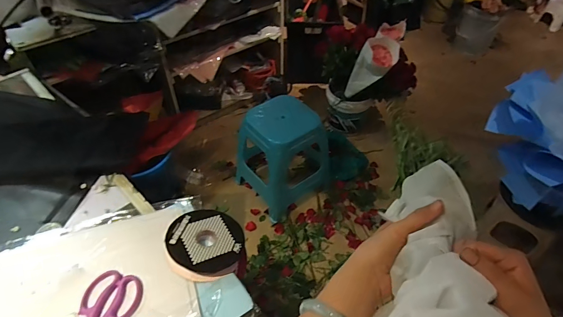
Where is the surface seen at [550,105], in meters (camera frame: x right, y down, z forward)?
(0.831, -0.164, 1.081)

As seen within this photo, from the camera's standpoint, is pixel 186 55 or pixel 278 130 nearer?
pixel 278 130

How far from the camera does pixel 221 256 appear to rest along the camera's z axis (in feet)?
2.082

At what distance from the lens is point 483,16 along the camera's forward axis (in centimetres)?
238.1

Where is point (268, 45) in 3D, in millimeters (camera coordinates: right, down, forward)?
(-72, -647, 1998)

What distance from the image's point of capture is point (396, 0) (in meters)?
2.466

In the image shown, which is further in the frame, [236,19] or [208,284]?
[236,19]

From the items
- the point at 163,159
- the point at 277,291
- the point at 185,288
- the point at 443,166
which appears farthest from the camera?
the point at 163,159

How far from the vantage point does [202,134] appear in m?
1.942

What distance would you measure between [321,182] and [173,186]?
2.376ft

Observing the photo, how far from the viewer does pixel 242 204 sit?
5.389 ft

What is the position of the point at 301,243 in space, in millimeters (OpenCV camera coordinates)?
(88, 366, 1509)

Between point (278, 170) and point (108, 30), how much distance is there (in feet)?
2.891

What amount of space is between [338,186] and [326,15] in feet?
3.894

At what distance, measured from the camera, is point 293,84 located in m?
2.154

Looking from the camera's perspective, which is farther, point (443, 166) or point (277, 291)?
point (277, 291)

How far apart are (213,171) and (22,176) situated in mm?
981

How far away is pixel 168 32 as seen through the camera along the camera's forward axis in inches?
56.20

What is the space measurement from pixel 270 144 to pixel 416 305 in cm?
112.2

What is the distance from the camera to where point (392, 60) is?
143.6 centimetres

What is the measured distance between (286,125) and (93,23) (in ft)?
2.798

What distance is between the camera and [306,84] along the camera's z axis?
2183 millimetres

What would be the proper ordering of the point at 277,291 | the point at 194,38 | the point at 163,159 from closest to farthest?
the point at 277,291, the point at 163,159, the point at 194,38
